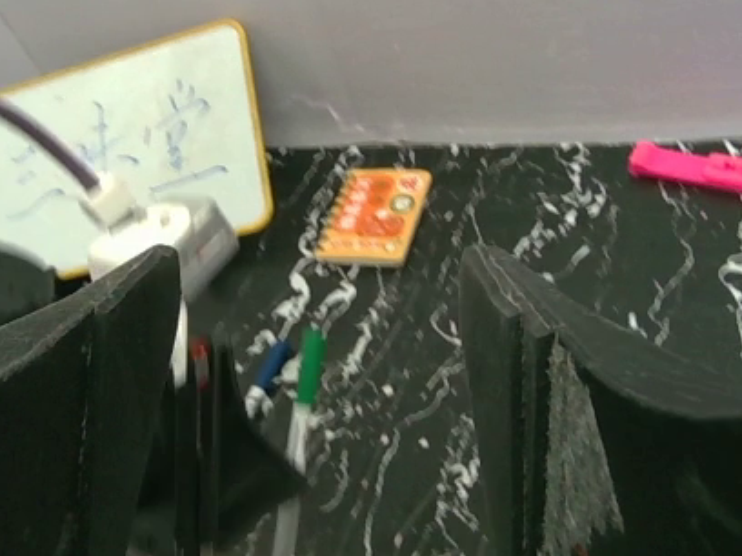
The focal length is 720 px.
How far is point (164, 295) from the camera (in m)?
0.14
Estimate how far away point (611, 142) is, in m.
0.60
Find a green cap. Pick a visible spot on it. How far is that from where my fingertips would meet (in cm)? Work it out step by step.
Where the fingertips would meet: pixel (318, 258), depth: about 14.9 cm
Green cap: pixel (310, 335), depth: about 53.4 cm
Forward = object depth - fingertip depth = 53.4 - 14.9 = 38.5 cm
Right of the fingertips: about -2.7 cm
Down from the fingertips: about 10.1 cm
Straight-line distance = sqrt(forward^2 + right^2 + down^2) = sqrt(38.5^2 + (-2.7)^2 + 10.1^2) = 39.9 cm
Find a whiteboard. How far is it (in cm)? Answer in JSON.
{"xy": [160, 115], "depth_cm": 68.1}
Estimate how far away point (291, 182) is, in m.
0.70
